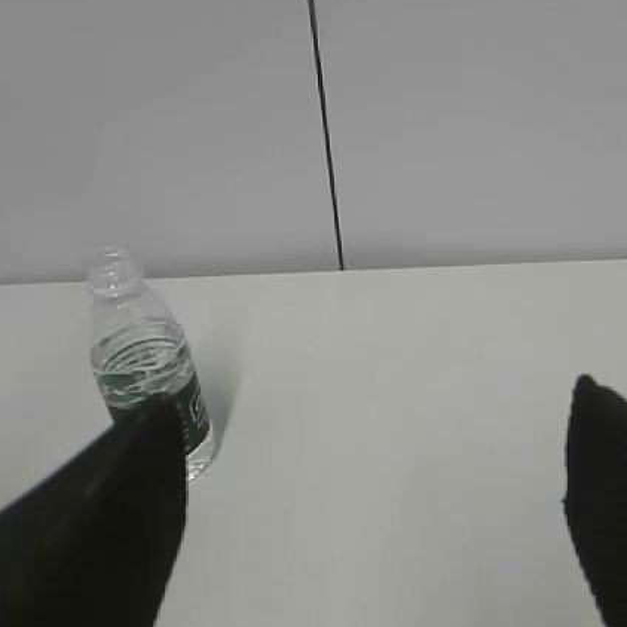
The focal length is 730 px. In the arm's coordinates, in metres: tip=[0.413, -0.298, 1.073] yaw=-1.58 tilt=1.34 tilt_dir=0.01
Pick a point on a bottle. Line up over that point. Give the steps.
Bottle: pixel (141, 366)
Where the gripper would land: below the image
Gap right in the image ~ -0.154 m
Gap up in the image ~ 0.250 m
Image right, in the arm's axes = (cos(yaw), sin(yaw)) = (cos(-1.58), sin(-1.58)) = (-0.009, -1.000)
Image up, in the arm's axes = (-sin(yaw), cos(yaw)) = (1.000, -0.009)
Move = gap right * image right + gap up * image up = -0.154 * (-0.009, -1.000) + 0.250 * (1.000, -0.009) = (0.251, 0.152) m
New position = tip + move = (0.413, -0.298) + (0.251, 0.152) = (0.664, -0.146) m
Distance to move = sqrt(0.251**2 + 0.152**2) = 0.293 m
Lined up before the move (within 0.02 m)? 0.293 >= 0.02, so no
